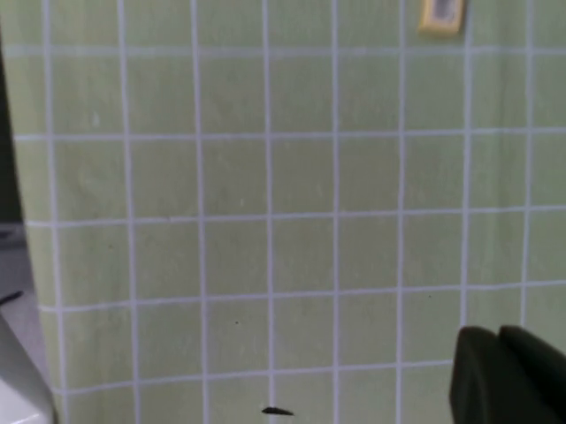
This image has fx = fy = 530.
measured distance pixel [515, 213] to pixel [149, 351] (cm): 29.7
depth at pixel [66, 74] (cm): 36.5
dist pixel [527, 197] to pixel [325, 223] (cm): 15.8
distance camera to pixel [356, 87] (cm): 38.6
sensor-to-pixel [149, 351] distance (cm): 39.6
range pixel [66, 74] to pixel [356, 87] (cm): 20.2
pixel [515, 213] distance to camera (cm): 41.3
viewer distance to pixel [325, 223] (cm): 39.8
